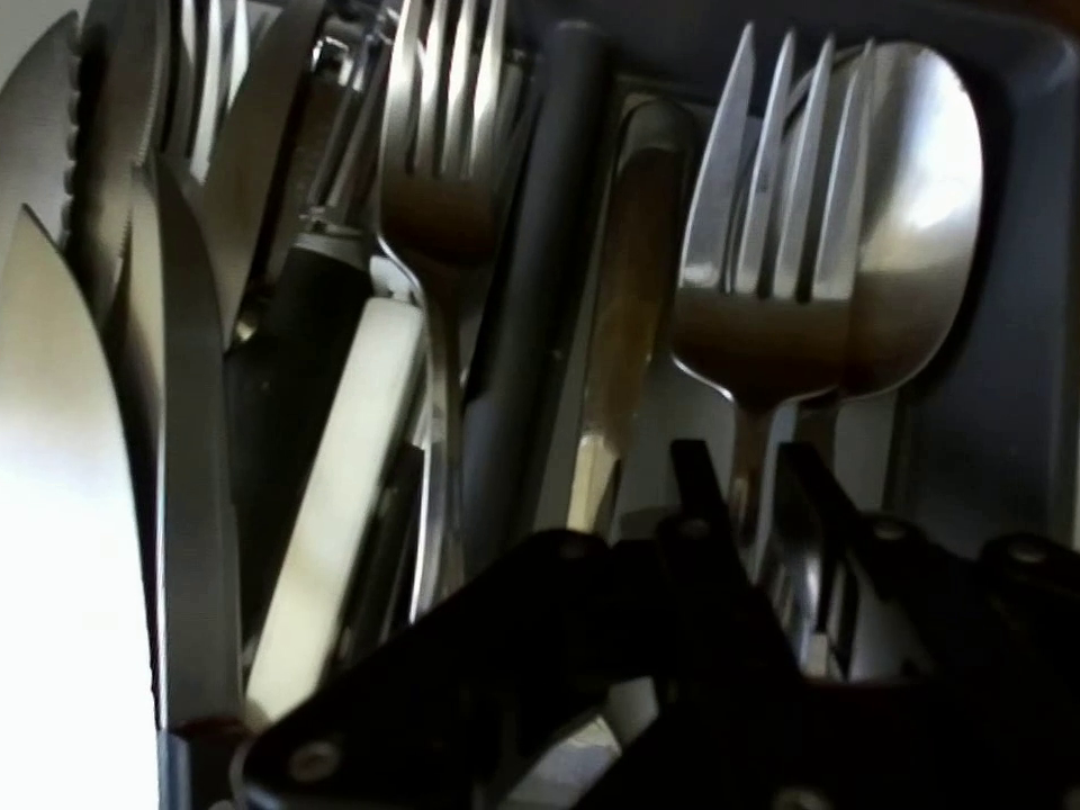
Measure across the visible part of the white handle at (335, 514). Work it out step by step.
Real span ≈ 1.5 cm
Opposite edges: (301, 503), (368, 525)
Span in pixels = √((368 − 301)² + (525 − 503)²) = 71 px
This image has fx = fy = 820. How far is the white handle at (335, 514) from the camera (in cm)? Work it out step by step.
Depth = focal length × real span / span in pixels = 820 × 1.5 / 71 = 17.3 cm
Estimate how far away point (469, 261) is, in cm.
18.2
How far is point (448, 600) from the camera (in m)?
0.109
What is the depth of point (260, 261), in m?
0.196
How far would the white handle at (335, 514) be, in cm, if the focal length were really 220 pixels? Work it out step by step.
Depth = focal length × real span / span in pixels = 220 × 1.5 / 71 = 4.6 cm
